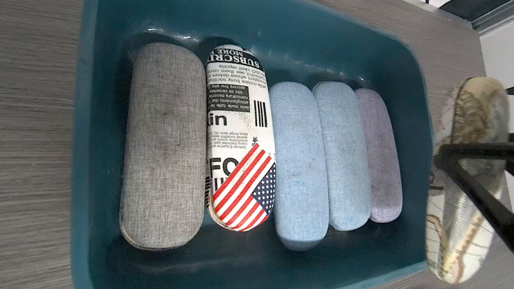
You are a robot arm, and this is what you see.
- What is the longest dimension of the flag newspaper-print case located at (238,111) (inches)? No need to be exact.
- My estimate is 6 inches.
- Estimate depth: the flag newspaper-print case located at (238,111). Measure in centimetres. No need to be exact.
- 23 centimetres.
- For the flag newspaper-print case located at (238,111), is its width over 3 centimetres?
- Yes
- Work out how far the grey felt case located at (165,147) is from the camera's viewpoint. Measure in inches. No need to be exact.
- 8 inches or so.
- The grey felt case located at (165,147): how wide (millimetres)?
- About 57 millimetres, judging by the image.
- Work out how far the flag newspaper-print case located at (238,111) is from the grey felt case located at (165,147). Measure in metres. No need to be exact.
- I get 0.07 metres.
